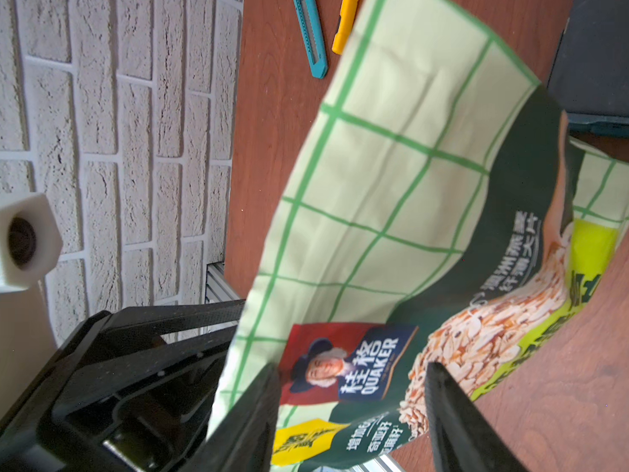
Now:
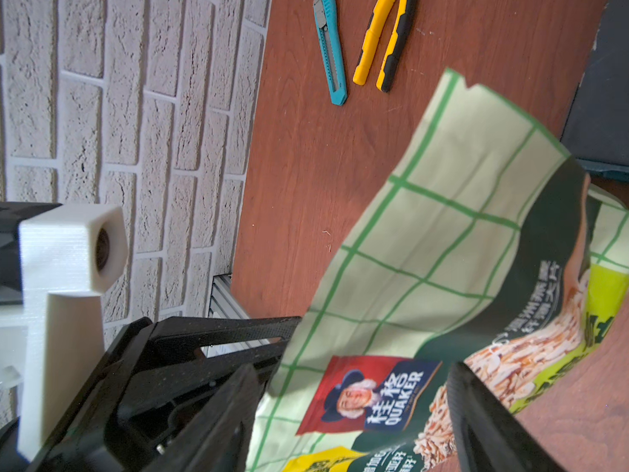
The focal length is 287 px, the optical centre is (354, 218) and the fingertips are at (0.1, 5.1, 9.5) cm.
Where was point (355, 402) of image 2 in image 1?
[326, 371]
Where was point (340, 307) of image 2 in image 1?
[293, 270]
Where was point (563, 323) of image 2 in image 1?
[545, 281]
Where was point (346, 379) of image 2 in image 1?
[312, 348]
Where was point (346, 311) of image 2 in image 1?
[301, 273]
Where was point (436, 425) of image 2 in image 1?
[418, 392]
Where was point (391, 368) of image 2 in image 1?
[362, 335]
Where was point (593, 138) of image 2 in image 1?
[579, 87]
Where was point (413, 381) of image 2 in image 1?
[388, 348]
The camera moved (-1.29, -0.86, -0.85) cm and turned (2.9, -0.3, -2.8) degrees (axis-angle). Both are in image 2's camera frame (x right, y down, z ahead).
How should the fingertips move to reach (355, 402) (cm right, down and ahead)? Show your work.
Same point in image 1: (326, 371)
Lens distortion: small
Corrected for the turn = (326, 371) rotated by (-2.9, 0.3, 2.8) degrees = (319, 389)
Disparity in x = 319 - 355 = -36 px
Pixels from centre = 319 - 354 = -35 px
Depth = (focal length × move right - pixels from centre × move ahead) / disparity = (287 × (-1.29) - (-35) × (-0.85)) / (-36) = (-370.23 - 29.75) / (-36) = -399.98 / (-36) = 11.1 cm
Right of the camera ≈ 0.0 cm
Down from the camera ≈ 6.6 cm
From the fingertips = (right, down, depth) - fingertips = (0.0, 6.6, 11.1) - (0.1, 5.1, 9.5) = (-0.1, 1.5, 1.6) cm
Would the fingertips close on that exact spot? no
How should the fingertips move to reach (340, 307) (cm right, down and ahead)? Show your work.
Same point in image 1: (293, 270)
Lens distortion: small
Corrected for the turn = (293, 270) rotated by (-2.9, 0.3, 2.8) degrees = (291, 282)
Disparity in x = 291 - 340 = -49 px
Pixels from centre = 291 - 354 = -63 px
Depth = (focal length × move right - pixels from centre × move ahead) / disparity = (287 × (-1.29) - (-63) × (-0.85)) / (-49) = (-370.23 - 53.55) / (-49) = -423.78 / (-49) = 8.6 cm
Right of the camera ≈ -0.4 cm
Down from the camera ≈ 2.5 cm
From the fingertips = (right, down, depth) - fingertips = (-0.4, 2.5, 8.6) - (0.1, 5.1, 9.5) = (-0.5, -2.6, -0.9) cm
Would the fingertips close on that exact spot? no
